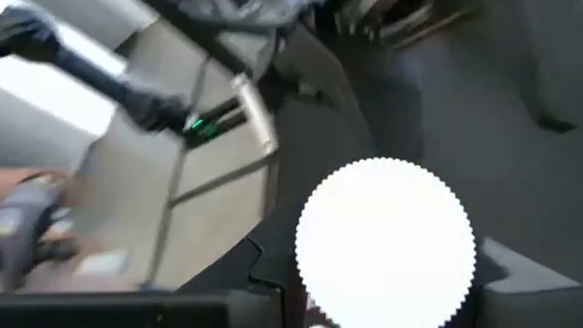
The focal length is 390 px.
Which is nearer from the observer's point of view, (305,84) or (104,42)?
(305,84)

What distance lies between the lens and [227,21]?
653mm

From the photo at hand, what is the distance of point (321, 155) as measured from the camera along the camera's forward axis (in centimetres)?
65.2

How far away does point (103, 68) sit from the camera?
0.777 meters

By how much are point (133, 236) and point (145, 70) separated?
2.526 meters

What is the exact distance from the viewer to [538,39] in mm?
81

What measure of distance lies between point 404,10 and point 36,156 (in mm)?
5330

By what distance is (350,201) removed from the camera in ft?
0.216

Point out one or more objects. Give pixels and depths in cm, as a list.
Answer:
- white cap (386, 247): 6.2 cm

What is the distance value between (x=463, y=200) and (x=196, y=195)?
2.445 m

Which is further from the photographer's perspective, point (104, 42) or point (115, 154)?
point (104, 42)

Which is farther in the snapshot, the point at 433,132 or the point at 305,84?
the point at 433,132

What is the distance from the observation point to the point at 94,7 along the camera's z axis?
4.904 m

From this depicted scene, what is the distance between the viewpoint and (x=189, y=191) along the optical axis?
282.0 centimetres

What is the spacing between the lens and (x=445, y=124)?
51.6cm

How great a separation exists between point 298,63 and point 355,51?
0.075 ft

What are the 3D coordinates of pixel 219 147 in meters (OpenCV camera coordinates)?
(-0.505, -0.127, 2.847)

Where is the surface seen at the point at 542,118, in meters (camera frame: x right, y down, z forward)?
(0.055, -0.010, 0.081)
